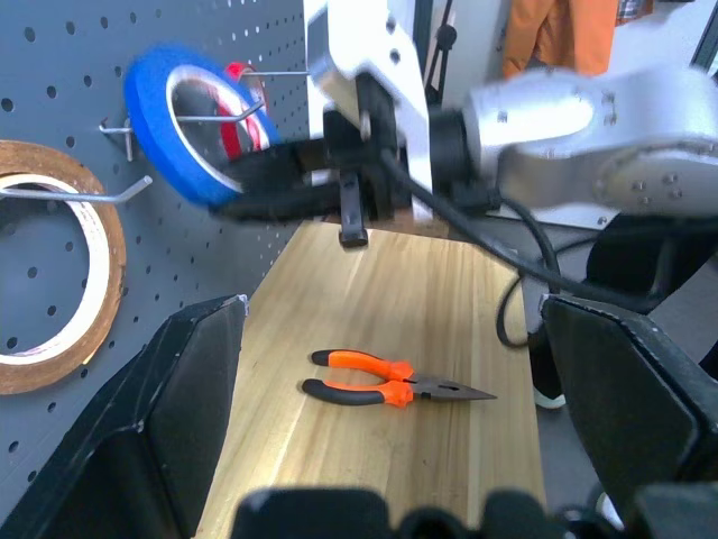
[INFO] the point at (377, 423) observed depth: 14 inches
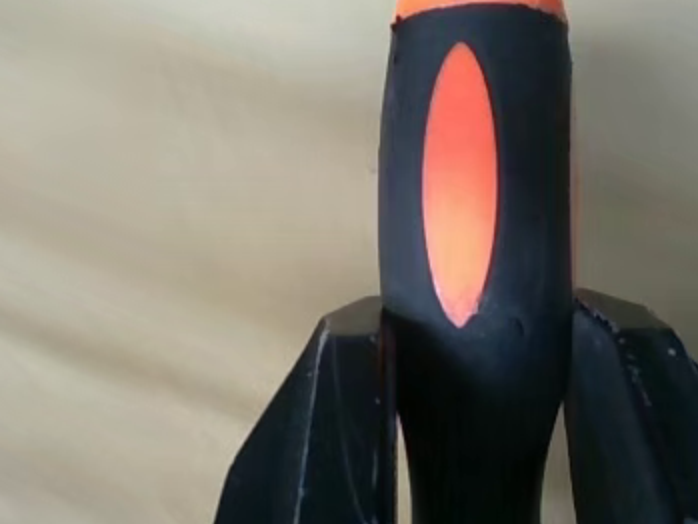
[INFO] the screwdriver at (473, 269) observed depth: 4 inches
